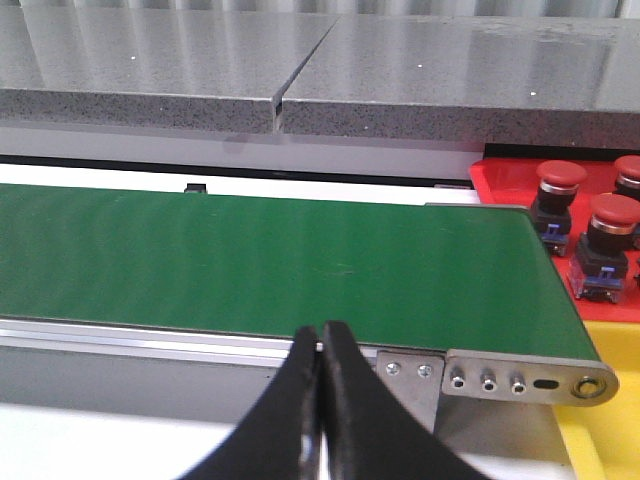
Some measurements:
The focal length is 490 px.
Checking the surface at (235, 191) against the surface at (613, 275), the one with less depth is the surface at (613, 275).
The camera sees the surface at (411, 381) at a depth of 24.7 cm.
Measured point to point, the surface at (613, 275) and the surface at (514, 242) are 9.1 cm apart.
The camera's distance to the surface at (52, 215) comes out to 35.6 cm.
